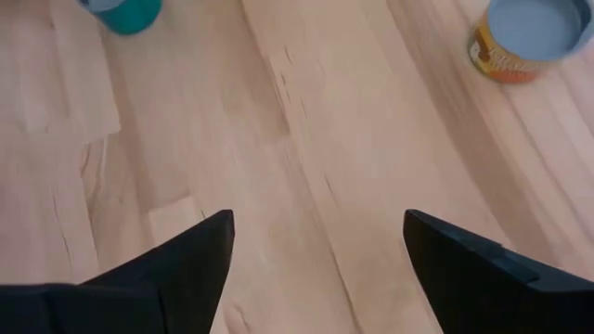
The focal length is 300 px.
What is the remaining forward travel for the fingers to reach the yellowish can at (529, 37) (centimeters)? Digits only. 12.5
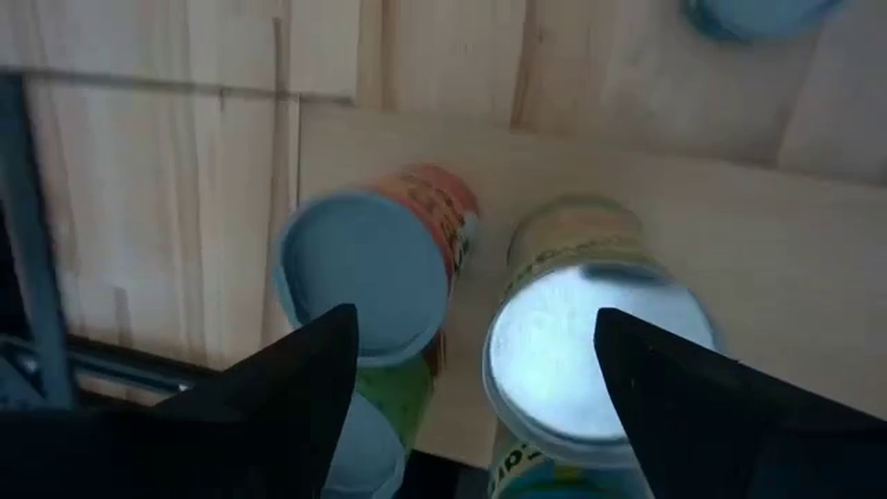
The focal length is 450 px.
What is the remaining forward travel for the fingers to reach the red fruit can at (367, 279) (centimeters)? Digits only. 5.1
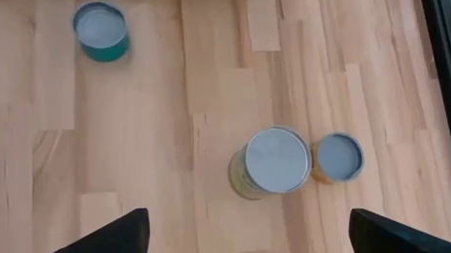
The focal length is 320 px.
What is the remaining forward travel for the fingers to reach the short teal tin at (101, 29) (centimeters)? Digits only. 31.6
